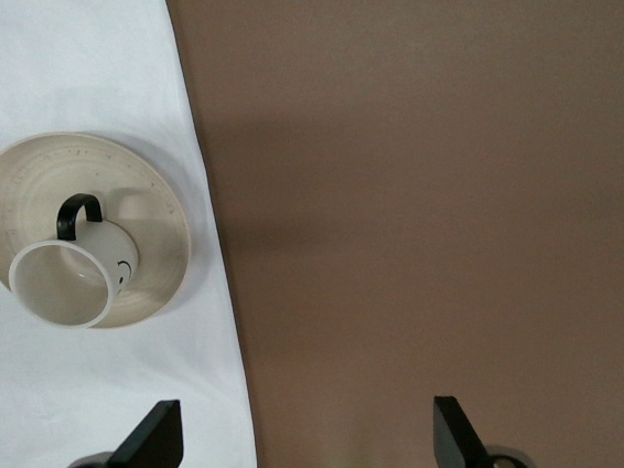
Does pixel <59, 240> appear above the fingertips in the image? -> Yes
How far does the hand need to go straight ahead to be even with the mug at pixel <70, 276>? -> 33.0 centimetres
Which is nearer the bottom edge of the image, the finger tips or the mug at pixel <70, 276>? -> The finger tips
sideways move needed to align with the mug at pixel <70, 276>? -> Left by 29.5 centimetres
